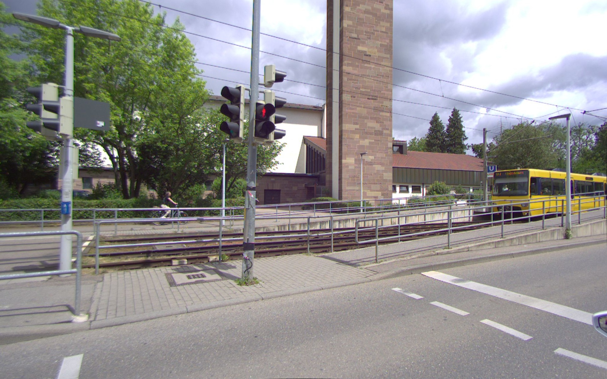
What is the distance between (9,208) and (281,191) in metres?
26.7

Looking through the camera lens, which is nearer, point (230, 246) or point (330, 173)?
point (230, 246)

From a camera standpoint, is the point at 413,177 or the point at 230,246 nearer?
the point at 230,246

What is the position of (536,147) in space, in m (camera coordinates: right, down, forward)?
(26.29, -4.93, 35.54)

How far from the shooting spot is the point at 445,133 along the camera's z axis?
55675mm

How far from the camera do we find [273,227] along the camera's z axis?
1495cm

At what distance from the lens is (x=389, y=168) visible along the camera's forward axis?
94.7ft

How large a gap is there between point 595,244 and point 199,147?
1719 centimetres

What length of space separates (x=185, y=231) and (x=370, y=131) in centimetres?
2021

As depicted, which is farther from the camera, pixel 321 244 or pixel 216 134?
pixel 216 134

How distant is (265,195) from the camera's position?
125ft

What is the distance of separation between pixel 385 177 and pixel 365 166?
227 cm

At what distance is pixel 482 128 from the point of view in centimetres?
2649

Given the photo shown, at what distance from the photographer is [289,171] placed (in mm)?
38182

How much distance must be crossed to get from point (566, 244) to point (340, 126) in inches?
788

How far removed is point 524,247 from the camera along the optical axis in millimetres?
8151

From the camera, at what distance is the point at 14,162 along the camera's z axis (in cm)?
1689

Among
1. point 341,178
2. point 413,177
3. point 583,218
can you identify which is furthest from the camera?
point 413,177

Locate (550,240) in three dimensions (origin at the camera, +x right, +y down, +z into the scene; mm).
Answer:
(7324, 1404, 9326)

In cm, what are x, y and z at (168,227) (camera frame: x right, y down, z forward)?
(-598, 149, 1352)

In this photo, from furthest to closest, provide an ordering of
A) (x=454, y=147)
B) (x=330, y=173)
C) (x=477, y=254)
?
1. (x=454, y=147)
2. (x=330, y=173)
3. (x=477, y=254)

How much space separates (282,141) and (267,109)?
40.6 meters

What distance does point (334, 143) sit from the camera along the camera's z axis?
97.5ft
